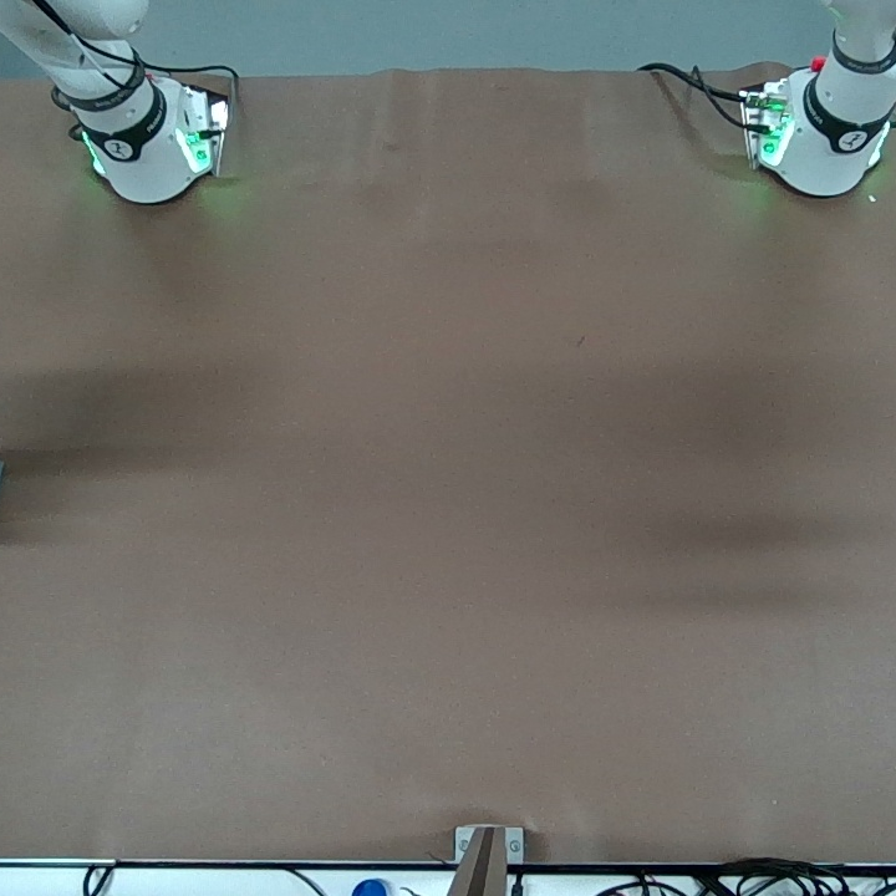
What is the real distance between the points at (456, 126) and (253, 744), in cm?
97.5
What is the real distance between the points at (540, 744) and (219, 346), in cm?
71.6
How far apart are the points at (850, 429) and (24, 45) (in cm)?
118.9
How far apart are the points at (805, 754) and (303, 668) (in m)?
0.627
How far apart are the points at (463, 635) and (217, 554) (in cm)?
34.8
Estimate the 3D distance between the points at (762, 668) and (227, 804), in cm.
67.6
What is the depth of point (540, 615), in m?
1.060
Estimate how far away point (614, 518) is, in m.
1.101
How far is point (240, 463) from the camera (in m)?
1.143
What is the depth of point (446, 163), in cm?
129.8
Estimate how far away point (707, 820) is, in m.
0.968
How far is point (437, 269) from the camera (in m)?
1.239
